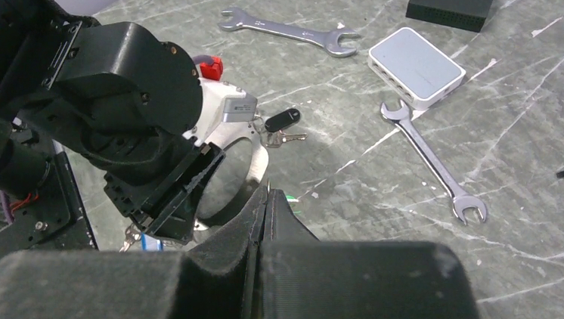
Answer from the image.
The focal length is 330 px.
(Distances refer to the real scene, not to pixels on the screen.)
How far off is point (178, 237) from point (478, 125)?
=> 35.9 cm
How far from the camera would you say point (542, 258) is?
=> 31.6 cm
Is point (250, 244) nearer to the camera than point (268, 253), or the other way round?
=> Point (268, 253)
